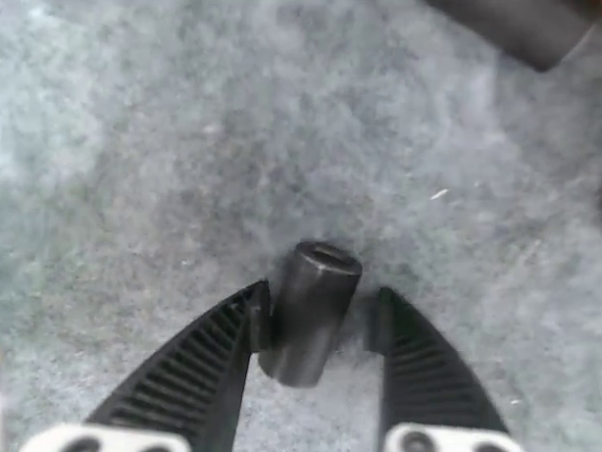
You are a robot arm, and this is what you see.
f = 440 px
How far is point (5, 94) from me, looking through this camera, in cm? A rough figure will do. 12
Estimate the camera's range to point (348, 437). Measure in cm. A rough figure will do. 13
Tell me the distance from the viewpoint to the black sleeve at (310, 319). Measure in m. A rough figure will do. 0.12
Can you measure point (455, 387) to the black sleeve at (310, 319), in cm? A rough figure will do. 4
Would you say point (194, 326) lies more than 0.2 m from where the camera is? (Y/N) N
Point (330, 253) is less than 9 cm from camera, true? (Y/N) N
